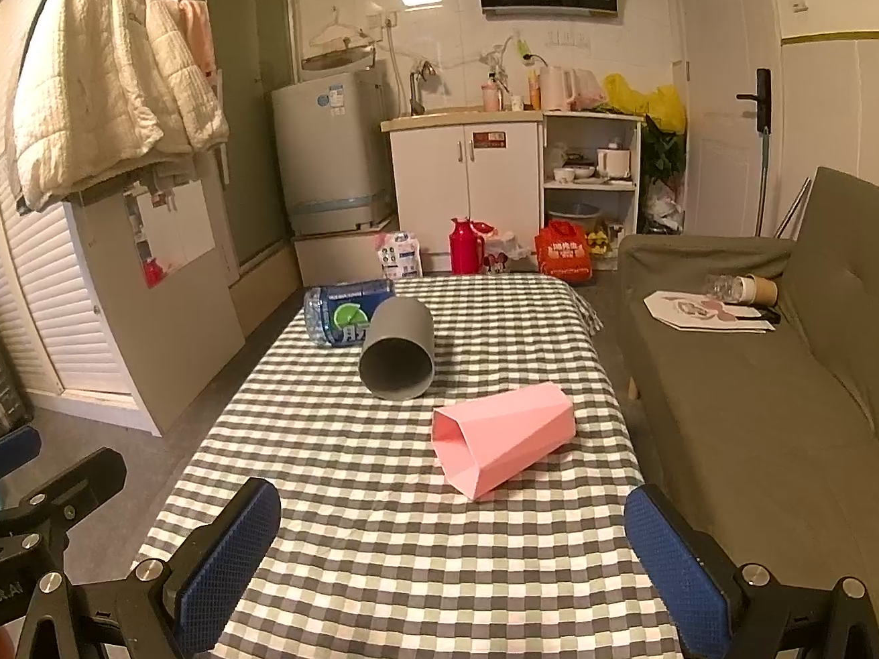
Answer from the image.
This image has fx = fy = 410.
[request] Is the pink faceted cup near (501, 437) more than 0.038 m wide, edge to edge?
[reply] Yes.
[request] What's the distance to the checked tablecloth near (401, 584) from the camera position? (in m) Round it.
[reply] About 0.24 m.
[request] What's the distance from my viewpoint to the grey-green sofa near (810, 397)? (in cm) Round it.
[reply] About 61 cm.
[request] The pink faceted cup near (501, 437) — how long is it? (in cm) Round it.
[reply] About 11 cm.
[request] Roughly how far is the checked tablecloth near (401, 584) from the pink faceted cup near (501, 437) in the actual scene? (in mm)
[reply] About 119 mm.
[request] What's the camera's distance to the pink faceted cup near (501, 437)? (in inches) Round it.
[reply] About 11 in.
